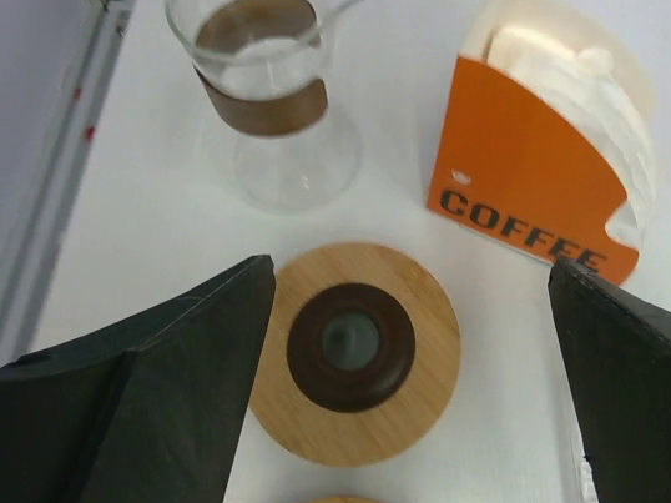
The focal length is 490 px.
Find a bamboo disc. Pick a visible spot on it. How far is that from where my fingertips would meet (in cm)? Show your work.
Where the fingertips would meet: at (408, 272), depth ≈ 14.9 cm
Bamboo disc: at (331, 438), depth ≈ 24.4 cm
Forward = object depth - fingertip depth = 24.4 - 14.9 = 9.5 cm
Right of the fingertips ≈ -3.8 cm
Down from the fingertips ≈ 9.6 cm
Total distance = sqrt(forward^2 + right^2 + down^2) = sqrt(9.5^2 + (-3.8)^2 + 9.6^2) = 14.0 cm
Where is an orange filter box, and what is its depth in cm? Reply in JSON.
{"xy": [546, 165], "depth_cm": 23.0}
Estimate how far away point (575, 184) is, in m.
0.231
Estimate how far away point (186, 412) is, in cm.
9.4
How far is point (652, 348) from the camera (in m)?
0.085
